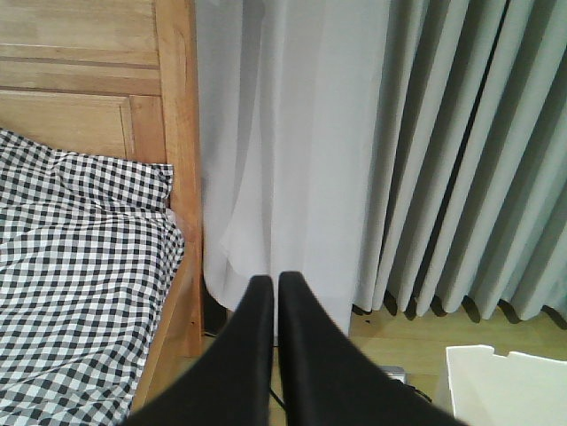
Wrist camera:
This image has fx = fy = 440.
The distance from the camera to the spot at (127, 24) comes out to 0.829 m.
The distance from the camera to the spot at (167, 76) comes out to 0.864 m.
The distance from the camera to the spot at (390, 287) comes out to 1.437 m.
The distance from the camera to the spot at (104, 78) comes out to 0.872 m.
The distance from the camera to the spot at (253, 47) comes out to 0.970 m.
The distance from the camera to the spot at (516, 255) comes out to 1.300 m.
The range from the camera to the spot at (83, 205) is 0.864 m.
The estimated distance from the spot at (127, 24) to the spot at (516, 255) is 1.195 m.
